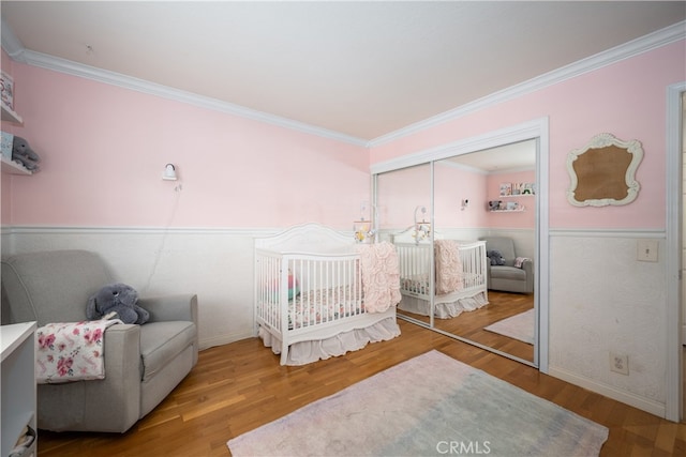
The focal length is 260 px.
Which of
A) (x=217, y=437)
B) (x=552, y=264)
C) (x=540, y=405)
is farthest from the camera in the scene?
(x=552, y=264)

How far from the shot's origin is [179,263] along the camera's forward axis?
7.69 ft

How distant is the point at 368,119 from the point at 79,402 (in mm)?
3172

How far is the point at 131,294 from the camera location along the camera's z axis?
1786 millimetres

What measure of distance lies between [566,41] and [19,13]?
3314 mm

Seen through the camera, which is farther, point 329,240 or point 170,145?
point 329,240

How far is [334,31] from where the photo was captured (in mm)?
1600

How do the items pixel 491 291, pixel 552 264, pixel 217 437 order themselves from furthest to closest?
pixel 491 291 → pixel 552 264 → pixel 217 437

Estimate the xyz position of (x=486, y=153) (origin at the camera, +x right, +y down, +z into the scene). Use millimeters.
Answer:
(1385, -726, 2482)

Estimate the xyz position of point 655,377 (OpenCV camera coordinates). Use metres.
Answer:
(1.94, 0.92, 1.59)

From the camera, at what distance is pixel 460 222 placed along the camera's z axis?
282cm

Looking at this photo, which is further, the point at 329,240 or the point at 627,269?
the point at 329,240

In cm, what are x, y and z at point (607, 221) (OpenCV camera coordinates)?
(184, -5, 179)

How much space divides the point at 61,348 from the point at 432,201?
3.09 meters

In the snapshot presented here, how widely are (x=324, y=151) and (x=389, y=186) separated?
103 centimetres

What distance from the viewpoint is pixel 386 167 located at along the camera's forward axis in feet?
11.4

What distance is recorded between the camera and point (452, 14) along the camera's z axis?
1469 mm

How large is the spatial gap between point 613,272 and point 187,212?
11.1 ft

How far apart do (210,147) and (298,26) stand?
4.77 feet

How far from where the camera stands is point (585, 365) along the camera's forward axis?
185 cm

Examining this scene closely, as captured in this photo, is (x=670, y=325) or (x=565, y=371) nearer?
(x=670, y=325)

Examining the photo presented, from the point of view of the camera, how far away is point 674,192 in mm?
1546

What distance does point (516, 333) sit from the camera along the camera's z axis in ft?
8.09
